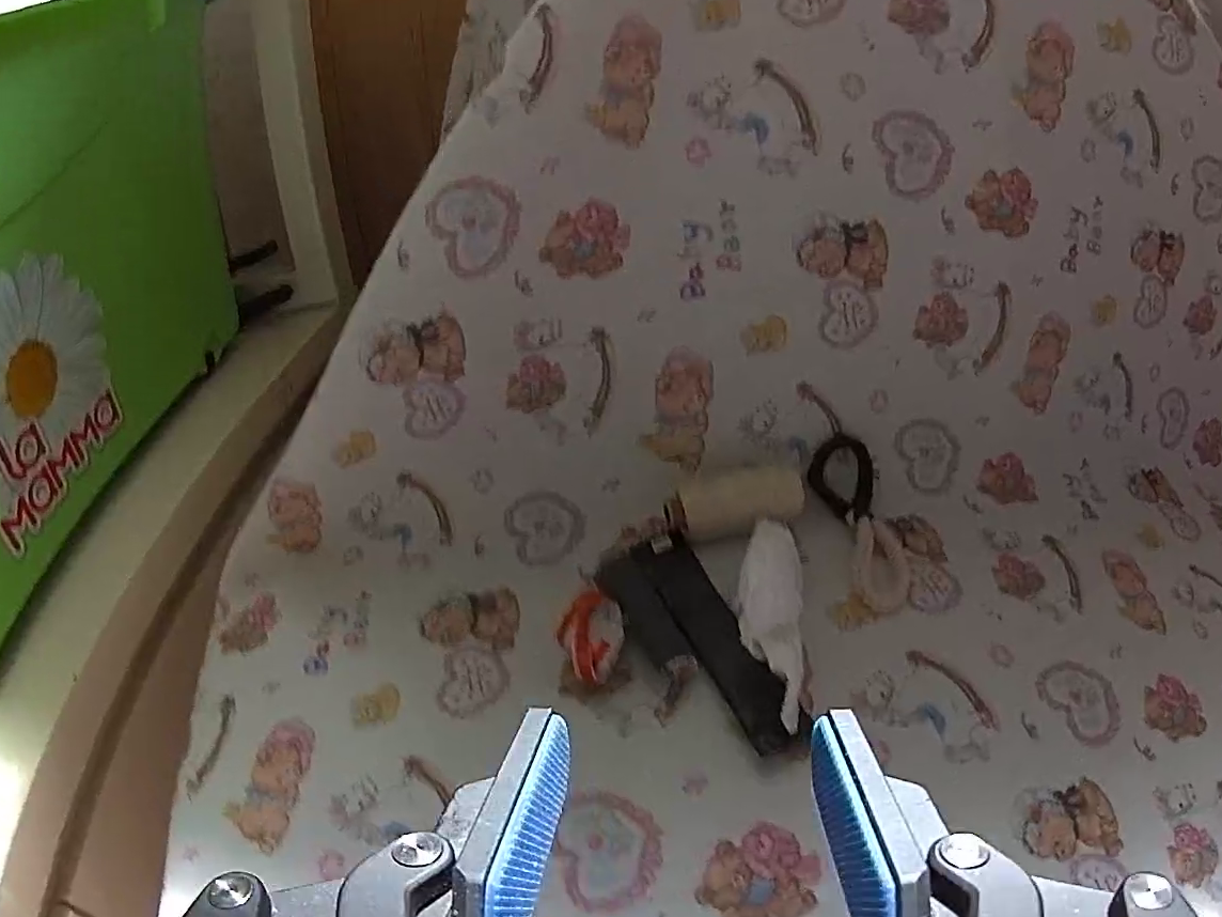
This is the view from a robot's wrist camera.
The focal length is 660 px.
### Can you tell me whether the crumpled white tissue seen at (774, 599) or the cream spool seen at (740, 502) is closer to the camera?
The crumpled white tissue is closer to the camera.

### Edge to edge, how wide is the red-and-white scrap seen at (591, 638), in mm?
I'd estimate 20 millimeters.

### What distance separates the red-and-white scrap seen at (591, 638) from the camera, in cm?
That's 19.9 centimeters.

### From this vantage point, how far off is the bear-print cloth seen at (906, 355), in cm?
The camera is 25.7 centimeters from the bear-print cloth seen at (906, 355).

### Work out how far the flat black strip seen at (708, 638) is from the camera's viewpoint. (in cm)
Close to 21.5 centimeters.

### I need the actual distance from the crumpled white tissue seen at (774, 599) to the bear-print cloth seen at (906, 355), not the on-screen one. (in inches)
Straight line: 5.3 inches.

